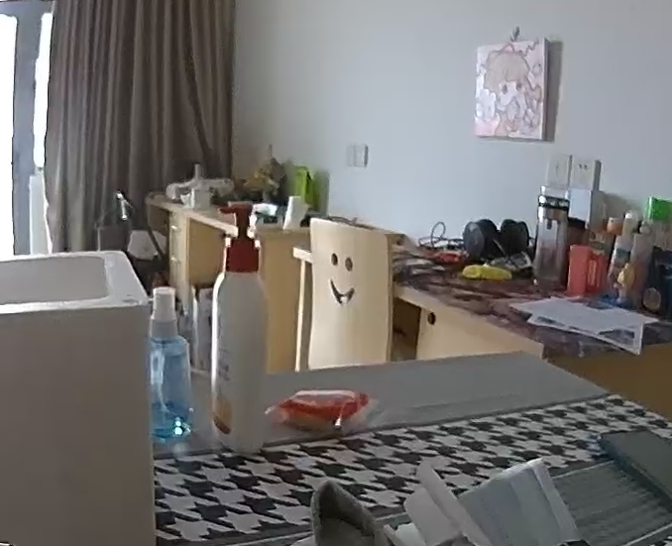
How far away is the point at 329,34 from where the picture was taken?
2720mm

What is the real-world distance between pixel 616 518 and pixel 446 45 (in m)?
1.863

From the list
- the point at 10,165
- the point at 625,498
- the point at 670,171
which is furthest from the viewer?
the point at 10,165

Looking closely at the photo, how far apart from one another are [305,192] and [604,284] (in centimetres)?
174.2

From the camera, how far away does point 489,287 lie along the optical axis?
129.5 cm

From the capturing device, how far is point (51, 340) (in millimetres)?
277

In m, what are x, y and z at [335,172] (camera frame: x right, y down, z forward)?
(0.001, -0.450, 2.721)

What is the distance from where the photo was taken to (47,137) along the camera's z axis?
342.1cm

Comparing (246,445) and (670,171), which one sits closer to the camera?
(246,445)

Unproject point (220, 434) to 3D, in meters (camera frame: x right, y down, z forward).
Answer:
(-0.095, 0.133, 0.485)

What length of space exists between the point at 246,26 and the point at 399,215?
2.093 m

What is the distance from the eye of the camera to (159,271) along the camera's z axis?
3237mm

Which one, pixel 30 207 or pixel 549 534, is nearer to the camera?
pixel 549 534

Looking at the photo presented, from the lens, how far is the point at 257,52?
11.509 feet

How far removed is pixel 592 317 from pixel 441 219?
100.6 cm

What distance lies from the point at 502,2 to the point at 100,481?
1851 mm

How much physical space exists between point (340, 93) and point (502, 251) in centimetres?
140.5

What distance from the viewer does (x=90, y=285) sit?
1.406 ft

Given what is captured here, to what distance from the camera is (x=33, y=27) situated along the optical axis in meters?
3.391

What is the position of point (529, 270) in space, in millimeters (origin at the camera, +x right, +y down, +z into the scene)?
(483, -17, 1477)

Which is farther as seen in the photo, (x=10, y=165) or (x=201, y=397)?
(x=10, y=165)

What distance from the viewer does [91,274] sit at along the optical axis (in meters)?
0.429

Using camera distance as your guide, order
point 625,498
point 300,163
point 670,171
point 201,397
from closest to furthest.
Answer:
point 625,498 → point 201,397 → point 670,171 → point 300,163
